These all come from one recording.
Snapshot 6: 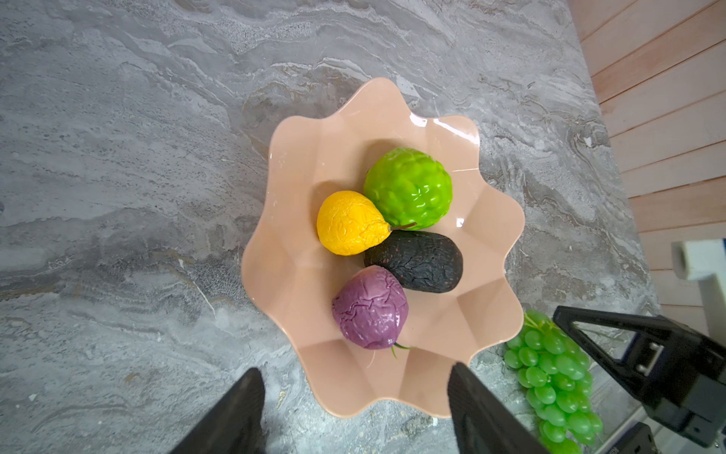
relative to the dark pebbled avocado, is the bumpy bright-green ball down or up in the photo up
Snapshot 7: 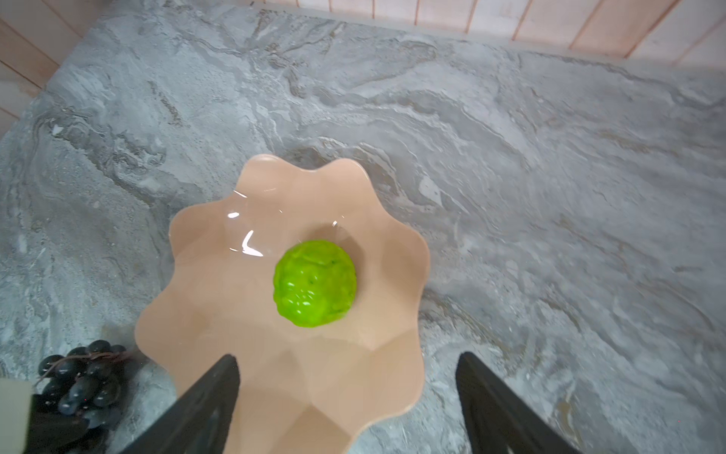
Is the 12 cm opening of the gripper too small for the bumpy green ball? no
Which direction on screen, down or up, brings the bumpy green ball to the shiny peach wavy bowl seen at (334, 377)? down
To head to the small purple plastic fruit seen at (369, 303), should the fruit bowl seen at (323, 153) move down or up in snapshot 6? down
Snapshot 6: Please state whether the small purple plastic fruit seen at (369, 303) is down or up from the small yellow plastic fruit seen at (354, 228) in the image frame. down
